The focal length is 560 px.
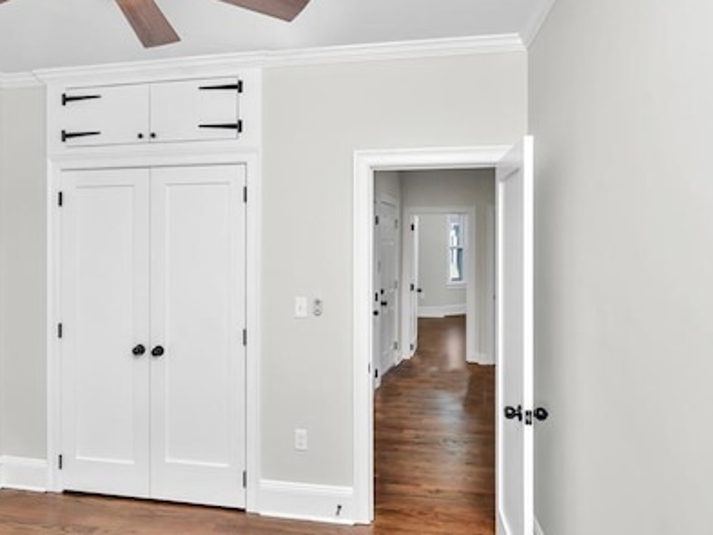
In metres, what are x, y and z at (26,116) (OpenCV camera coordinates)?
(-2.11, -0.96, 3.42)

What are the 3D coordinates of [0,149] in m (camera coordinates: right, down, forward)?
(-2.29, -0.76, 3.42)

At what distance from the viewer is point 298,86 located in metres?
3.20

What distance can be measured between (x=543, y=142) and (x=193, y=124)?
1.93 meters

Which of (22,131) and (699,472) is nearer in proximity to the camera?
(699,472)

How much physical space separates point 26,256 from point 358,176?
7.17ft

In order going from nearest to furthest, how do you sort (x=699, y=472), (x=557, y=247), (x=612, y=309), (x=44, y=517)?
1. (x=699, y=472)
2. (x=612, y=309)
3. (x=557, y=247)
4. (x=44, y=517)

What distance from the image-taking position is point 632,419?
163 centimetres

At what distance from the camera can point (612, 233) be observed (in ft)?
5.93

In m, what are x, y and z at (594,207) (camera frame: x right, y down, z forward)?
(0.80, -0.20, 1.98)

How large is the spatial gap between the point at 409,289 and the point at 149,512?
5293 mm

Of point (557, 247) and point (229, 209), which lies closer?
point (557, 247)

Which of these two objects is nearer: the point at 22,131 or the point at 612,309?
the point at 612,309

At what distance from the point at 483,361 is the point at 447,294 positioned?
14.4ft

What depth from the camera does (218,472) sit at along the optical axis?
325 centimetres

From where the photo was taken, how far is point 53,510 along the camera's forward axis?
10.2 feet

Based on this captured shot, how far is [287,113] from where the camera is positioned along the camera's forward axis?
10.5ft

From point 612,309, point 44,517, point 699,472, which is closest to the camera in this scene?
point 699,472

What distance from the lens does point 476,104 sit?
122 inches

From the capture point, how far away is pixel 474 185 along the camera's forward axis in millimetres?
7179

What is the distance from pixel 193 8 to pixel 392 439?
11.2 ft

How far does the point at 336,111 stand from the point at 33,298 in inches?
88.3

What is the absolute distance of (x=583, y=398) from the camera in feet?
6.85
